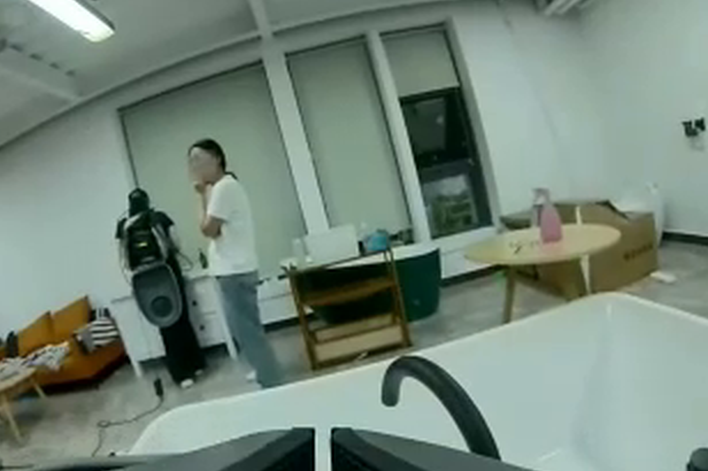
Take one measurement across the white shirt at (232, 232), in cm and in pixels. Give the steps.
Physical size ≈ 53.4 cm
Endpoints: (230, 175), (234, 274)
Size in pixels = √((234 - 230)² + (274 - 175)²) = 99 px
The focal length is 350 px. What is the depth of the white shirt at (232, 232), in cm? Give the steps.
Depth = focal length · physical size / size in pixels = 350 · 53.4 / 99 = 188.8 cm
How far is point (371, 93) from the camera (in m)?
3.05
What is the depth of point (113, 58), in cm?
255.2
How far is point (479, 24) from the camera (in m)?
2.82
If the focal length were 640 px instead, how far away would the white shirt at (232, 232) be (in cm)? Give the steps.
Depth = focal length · physical size / size in pixels = 640 · 53.4 / 99 = 345.2 cm
